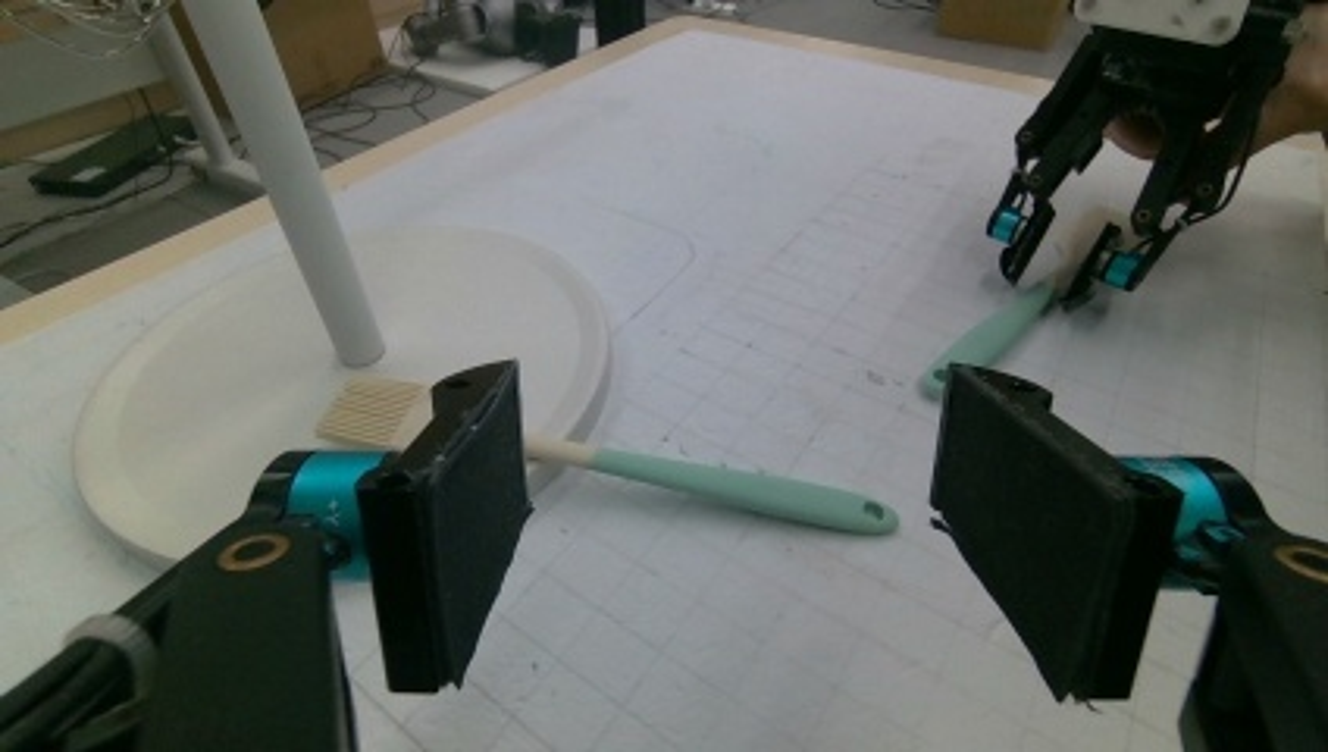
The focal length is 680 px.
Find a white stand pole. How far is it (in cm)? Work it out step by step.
Location: (292, 164)
Edges: (268, 186), (317, 167)
Size in the image = √((317 − 268)² + (186 − 167)²) = 53 px
Actual size ≈ 1.7 cm
Distance from the camera = focal length × actual size ÷ size in the image = 680 × 1.7 ÷ 53 = 21.8 cm
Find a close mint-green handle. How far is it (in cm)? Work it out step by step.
Location: (803, 502)
Edges: (598, 456), (897, 523)
Size in the image = √((897 − 598)² + (523 − 456)²) = 306 px
Actual size ≈ 10.5 cm
Distance from the camera = focal length × actual size ÷ size in the image = 680 × 10.5 ÷ 306 = 23.3 cm
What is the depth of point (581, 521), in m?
0.238
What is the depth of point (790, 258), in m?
0.358
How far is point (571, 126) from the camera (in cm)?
49.0
